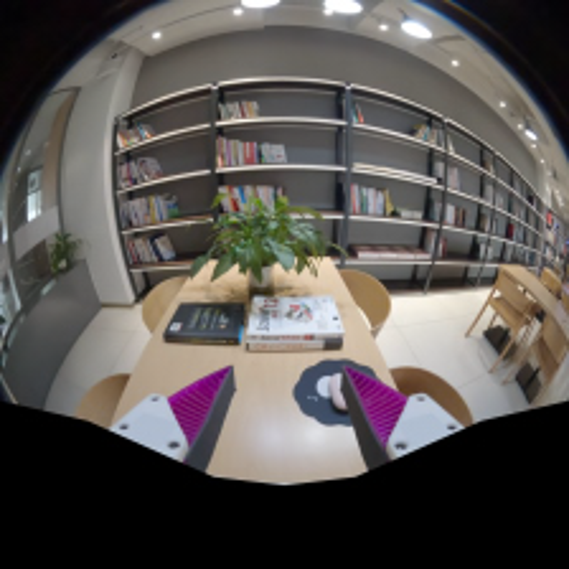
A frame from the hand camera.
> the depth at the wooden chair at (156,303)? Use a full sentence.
The distance between the lens and the wooden chair at (156,303) is 90.5 cm.
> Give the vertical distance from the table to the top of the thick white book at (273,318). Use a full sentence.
The top of the thick white book at (273,318) is 5.5 cm above the table.
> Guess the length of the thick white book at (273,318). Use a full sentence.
The longest side of the thick white book at (273,318) is approximately 26.5 cm.
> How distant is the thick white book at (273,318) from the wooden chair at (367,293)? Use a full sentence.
A straight line from the wooden chair at (367,293) to the thick white book at (273,318) would be 56.2 cm long.
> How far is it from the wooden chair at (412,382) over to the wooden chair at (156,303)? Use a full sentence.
The Euclidean distance from the wooden chair at (412,382) to the wooden chair at (156,303) measures 106.6 cm.
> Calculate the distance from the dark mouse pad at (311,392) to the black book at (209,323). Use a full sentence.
From the dark mouse pad at (311,392) to the black book at (209,323) it is 36.5 cm.
